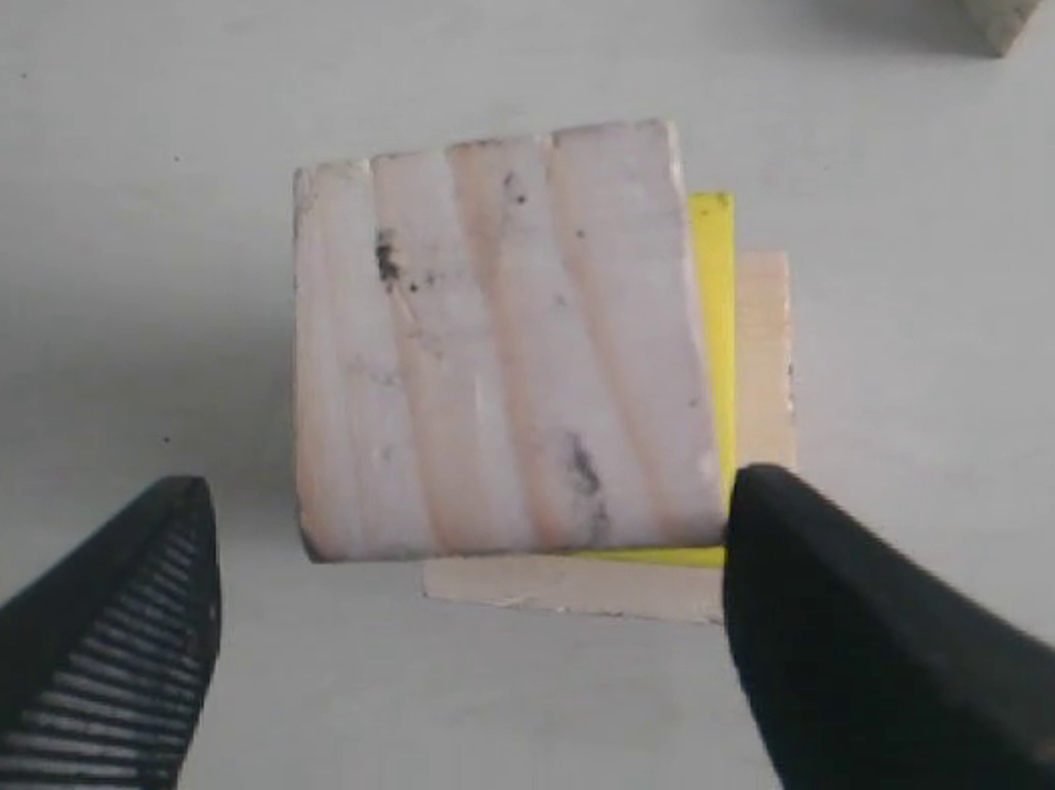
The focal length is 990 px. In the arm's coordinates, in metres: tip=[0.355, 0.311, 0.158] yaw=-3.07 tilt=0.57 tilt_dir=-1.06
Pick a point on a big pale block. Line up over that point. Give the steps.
Big pale block: at (505, 367)
Going straight down, the gripper lands at: (471, 546)
Error right in the image ≈ 0.005 m
Error up in the image ≈ 0.021 m
Image right, in the arm's axes = (cos(yaw), sin(yaw)) = (cos(-3.07), sin(-3.07)) = (-0.997, -0.072)
Image up, in the arm's axes = (-sin(yaw), cos(yaw)) = (0.072, -0.997)
Move = error right · image right + error up · image up = 0.005 · (-0.997, -0.072) + 0.021 · (0.072, -0.997) = (-0.003, -0.021) m
Target = tip + move = (0.355, 0.311) + (-0.003, -0.021) = (0.352, 0.290) m
Length of the move = √((-0.003)² + (-0.021)²) = 0.021 m
Lined up already (within 0.02 m)? 0.021 ≥ 0.02, so no
